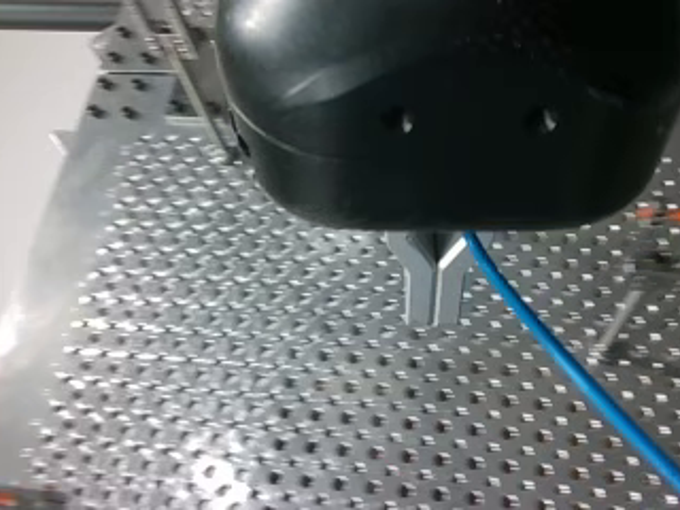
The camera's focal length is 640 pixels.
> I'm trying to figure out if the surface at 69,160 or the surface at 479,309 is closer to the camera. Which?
surface at 479,309
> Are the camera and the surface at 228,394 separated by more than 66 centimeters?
no
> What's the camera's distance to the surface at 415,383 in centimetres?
41.0
